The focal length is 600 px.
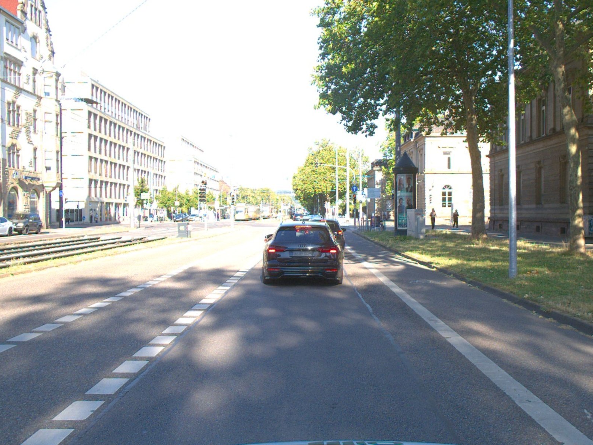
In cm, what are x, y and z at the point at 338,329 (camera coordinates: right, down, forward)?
(59, 142, 833)

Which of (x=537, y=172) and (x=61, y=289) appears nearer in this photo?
(x=61, y=289)

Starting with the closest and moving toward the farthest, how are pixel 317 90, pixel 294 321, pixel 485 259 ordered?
pixel 294 321 < pixel 485 259 < pixel 317 90

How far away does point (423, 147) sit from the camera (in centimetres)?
7239

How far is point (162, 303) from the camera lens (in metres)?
10.8

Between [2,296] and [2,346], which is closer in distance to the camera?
[2,346]

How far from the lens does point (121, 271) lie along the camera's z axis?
16326 millimetres

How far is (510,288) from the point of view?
11.8 m

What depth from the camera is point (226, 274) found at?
1591 centimetres

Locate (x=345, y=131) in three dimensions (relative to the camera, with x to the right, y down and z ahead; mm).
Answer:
(2652, -4612, 31845)

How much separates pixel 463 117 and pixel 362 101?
5131mm

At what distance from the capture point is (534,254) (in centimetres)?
1905

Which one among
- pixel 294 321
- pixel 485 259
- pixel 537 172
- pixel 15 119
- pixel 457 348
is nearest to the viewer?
pixel 457 348

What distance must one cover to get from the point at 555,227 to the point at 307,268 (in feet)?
78.9

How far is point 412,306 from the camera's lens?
10.4 m

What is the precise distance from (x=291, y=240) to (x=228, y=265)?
18.8 ft

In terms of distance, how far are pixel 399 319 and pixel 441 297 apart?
271cm

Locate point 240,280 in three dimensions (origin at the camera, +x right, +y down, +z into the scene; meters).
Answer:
(-1.36, 1.35, 14.63)

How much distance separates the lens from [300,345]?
7.35 metres

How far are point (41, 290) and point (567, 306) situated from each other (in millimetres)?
9738

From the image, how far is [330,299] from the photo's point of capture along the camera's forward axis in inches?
449

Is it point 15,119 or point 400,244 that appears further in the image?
point 15,119

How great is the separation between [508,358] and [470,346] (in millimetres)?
732
